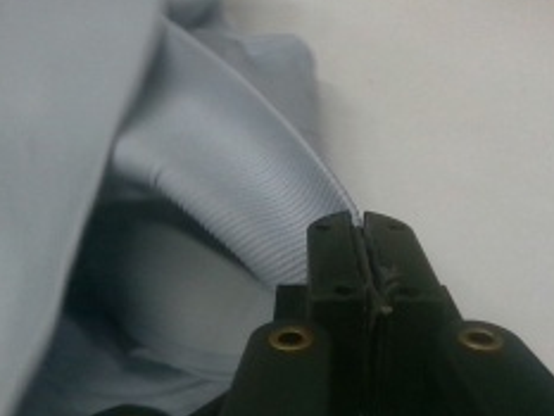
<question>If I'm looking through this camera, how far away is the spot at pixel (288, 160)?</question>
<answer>Approximately 14.0 centimetres.</answer>
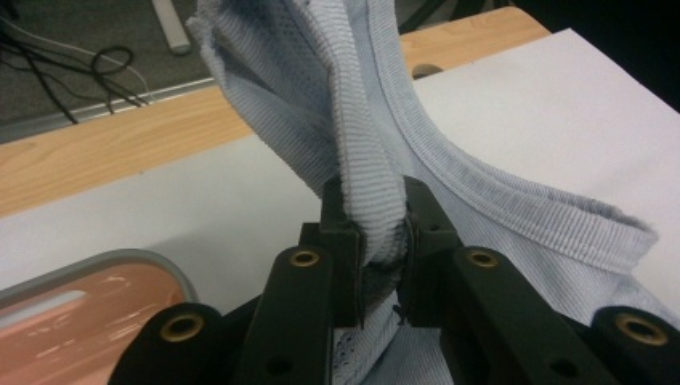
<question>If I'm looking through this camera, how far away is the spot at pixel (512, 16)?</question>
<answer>Approximately 54.3 centimetres.</answer>
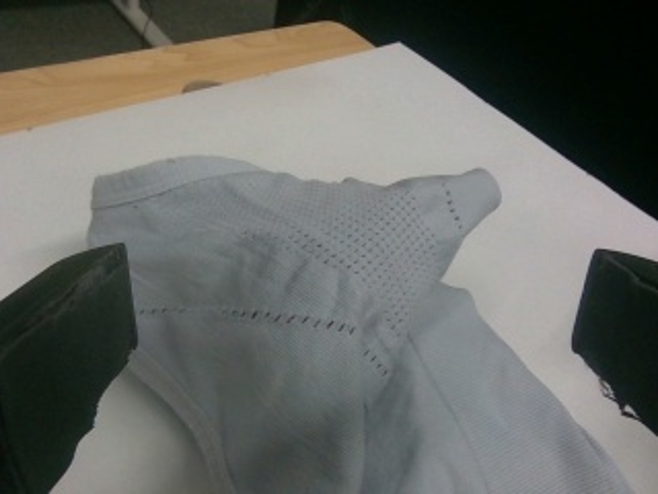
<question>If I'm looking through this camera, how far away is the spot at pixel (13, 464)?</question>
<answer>Approximately 5.4 centimetres.</answer>
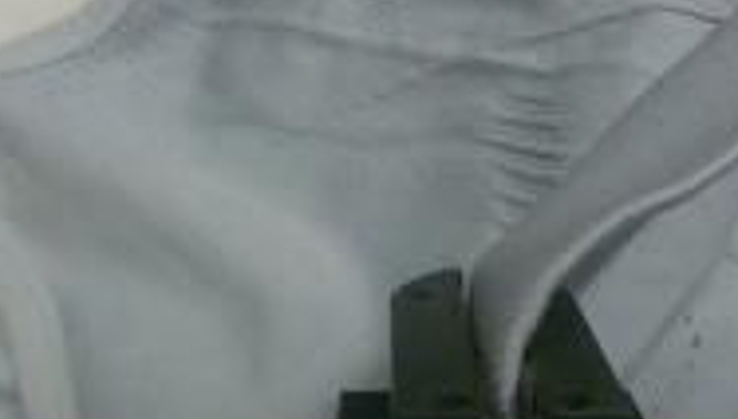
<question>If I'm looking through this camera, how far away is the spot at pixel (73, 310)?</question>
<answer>Approximately 19.3 centimetres.</answer>
